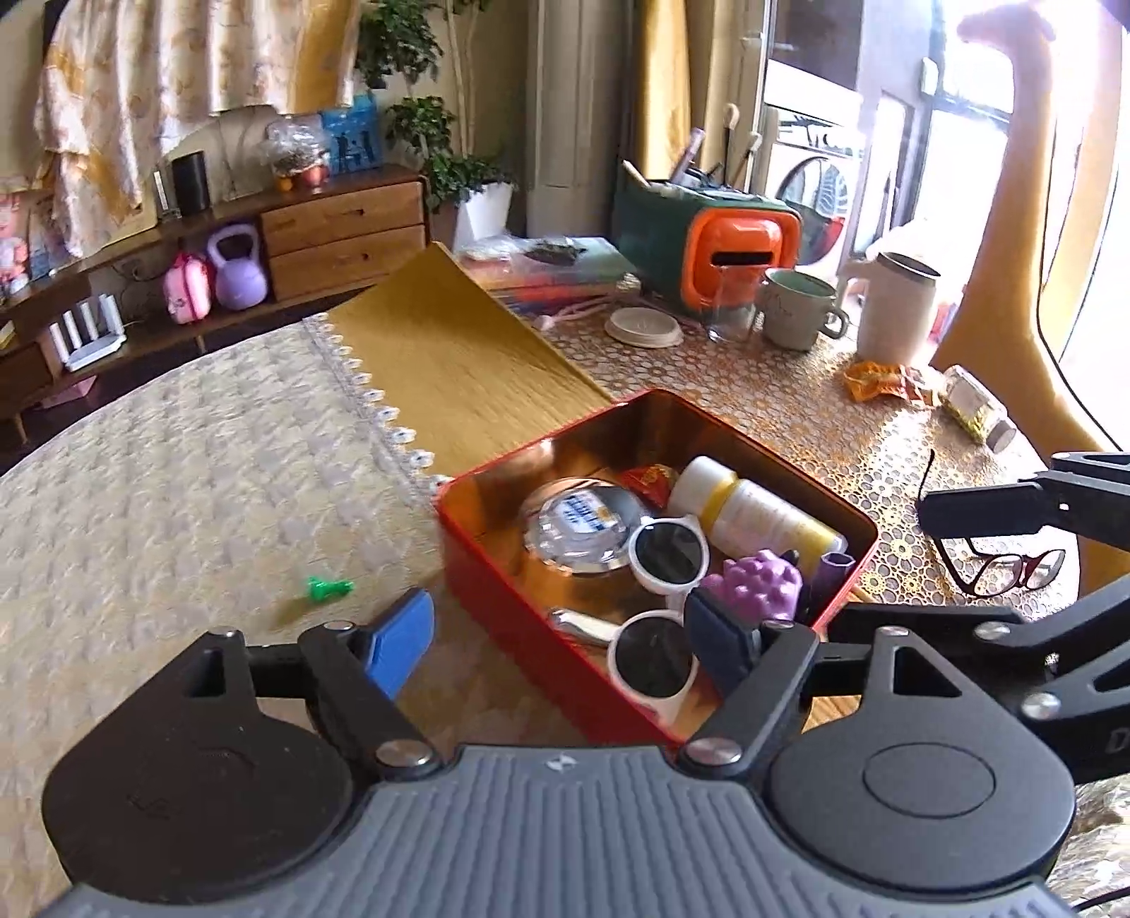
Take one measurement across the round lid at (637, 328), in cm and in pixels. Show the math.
Physical size ≈ 8.4 cm
Opposite edges: (604, 328), (681, 328)
Size in the image = 681 - 604 = 77 px
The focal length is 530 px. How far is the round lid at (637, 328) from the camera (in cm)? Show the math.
Depth = focal length · physical size / size in the image = 530 · 8.4 / 77 = 57.8 cm
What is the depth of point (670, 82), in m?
1.25
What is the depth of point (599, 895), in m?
0.04
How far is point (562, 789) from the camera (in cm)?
5.2
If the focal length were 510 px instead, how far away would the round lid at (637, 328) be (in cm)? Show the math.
Depth = focal length · physical size / size in the image = 510 · 8.4 / 77 = 55.6 cm
